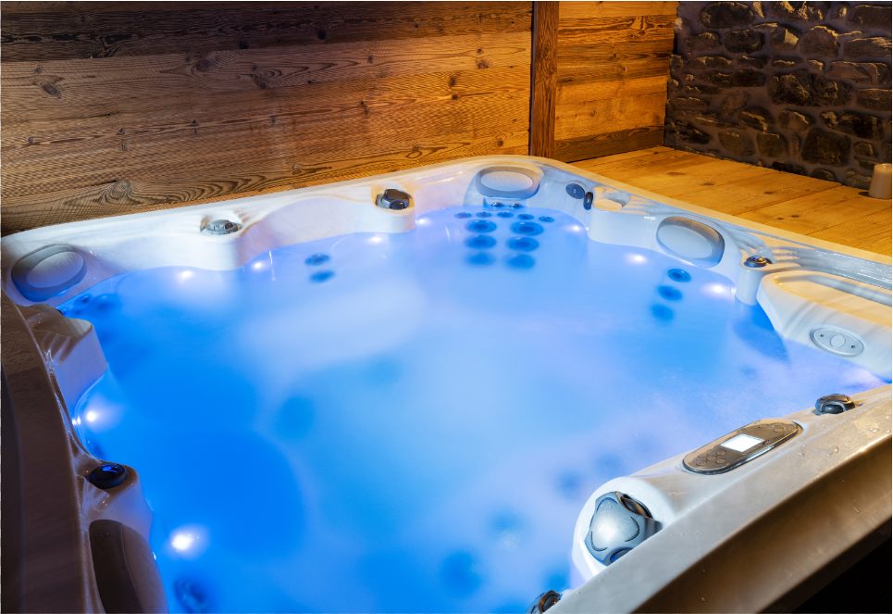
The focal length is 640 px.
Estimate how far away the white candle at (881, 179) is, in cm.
257.0
